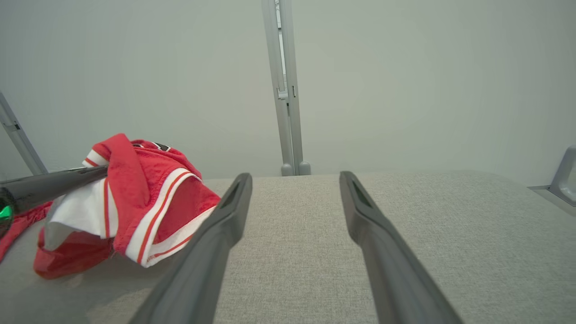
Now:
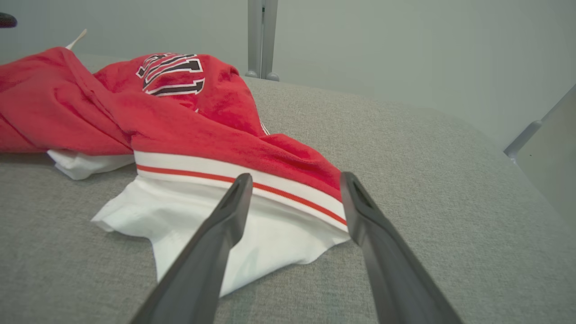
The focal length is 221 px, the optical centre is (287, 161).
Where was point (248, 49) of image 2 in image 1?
[281, 147]
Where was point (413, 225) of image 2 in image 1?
[469, 290]
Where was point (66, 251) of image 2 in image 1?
out of view
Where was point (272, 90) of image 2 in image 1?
[314, 185]
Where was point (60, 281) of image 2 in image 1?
out of view
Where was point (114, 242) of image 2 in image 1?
out of view
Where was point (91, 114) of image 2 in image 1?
hidden
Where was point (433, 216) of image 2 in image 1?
[485, 279]
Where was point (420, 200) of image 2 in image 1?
[469, 266]
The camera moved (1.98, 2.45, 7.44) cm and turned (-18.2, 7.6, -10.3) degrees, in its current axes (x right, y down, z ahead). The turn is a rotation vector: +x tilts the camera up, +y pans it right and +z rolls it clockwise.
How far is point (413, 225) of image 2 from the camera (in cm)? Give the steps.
Match in image 1: (469, 290)
Lens distortion: too large to triangulate
Depth ~ 18.5 cm
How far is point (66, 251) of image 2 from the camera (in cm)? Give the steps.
Match in image 1: out of view, so can't triangulate
Depth ~ 13.2 cm
